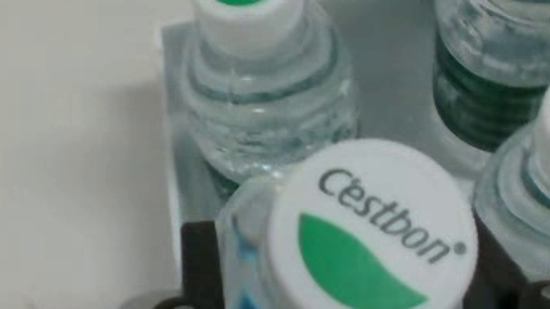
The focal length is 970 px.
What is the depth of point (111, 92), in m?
0.487
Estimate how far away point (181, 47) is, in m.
0.400
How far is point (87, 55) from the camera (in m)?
0.499
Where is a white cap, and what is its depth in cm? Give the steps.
Location: (372, 237)
Edges: (266, 245), (477, 245)
Size in pixels = 477 − 266 = 211 px
Actual size ≈ 3.5 cm
Distance = focal length × actual size ÷ size in pixels = 970 × 3.5 ÷ 211 = 16.1 cm
